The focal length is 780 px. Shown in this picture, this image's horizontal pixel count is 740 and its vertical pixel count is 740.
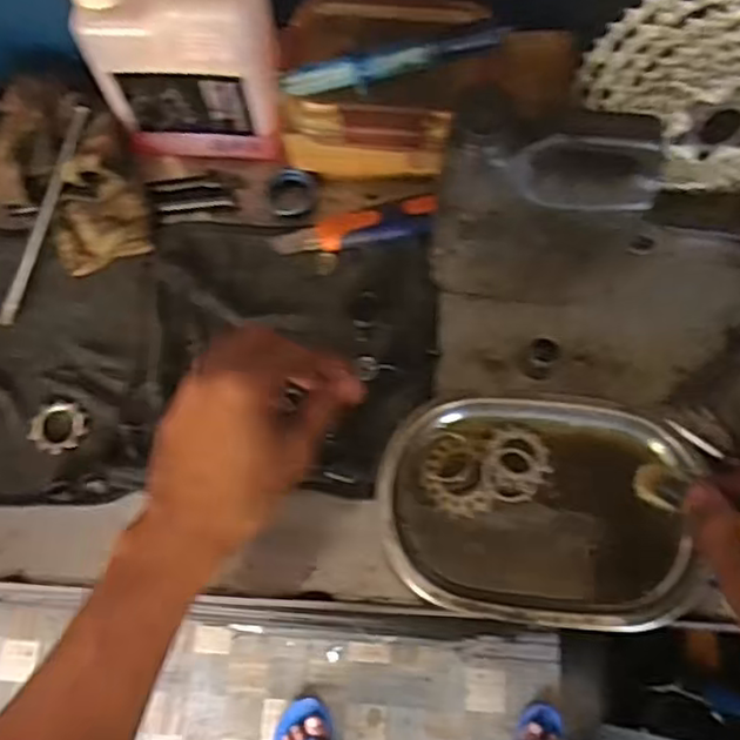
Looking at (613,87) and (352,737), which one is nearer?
(613,87)

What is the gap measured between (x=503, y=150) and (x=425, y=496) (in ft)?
0.785

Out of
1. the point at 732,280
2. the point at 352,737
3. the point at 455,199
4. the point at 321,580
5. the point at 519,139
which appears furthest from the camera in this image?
the point at 352,737

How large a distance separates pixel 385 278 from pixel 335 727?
0.935 m

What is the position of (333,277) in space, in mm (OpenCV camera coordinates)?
(-29, -72, 611)

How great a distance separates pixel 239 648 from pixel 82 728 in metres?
1.035

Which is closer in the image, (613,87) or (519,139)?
(519,139)

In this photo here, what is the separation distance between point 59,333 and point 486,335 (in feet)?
1.079

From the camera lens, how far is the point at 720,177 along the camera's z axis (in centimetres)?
58.4

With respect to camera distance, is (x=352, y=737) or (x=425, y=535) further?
(x=352, y=737)

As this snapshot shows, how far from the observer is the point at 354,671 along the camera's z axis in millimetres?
1322

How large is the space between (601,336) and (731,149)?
15.9 cm

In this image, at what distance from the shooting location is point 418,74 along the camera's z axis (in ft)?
1.664

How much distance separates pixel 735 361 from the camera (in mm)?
576

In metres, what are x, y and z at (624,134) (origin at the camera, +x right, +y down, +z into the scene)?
(0.142, -0.131, 0.438)

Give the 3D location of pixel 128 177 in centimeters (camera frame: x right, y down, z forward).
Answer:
(-18.5, -14.7, 60.3)

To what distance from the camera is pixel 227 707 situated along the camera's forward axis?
1.297m

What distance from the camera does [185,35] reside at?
1.700 feet

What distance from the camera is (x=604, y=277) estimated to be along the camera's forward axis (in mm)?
566

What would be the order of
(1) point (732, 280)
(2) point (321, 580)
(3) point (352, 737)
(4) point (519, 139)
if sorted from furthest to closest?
(3) point (352, 737)
(1) point (732, 280)
(2) point (321, 580)
(4) point (519, 139)

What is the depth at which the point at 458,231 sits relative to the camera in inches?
20.24

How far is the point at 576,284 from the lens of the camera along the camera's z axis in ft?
1.884

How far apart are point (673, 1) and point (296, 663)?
1.146 metres
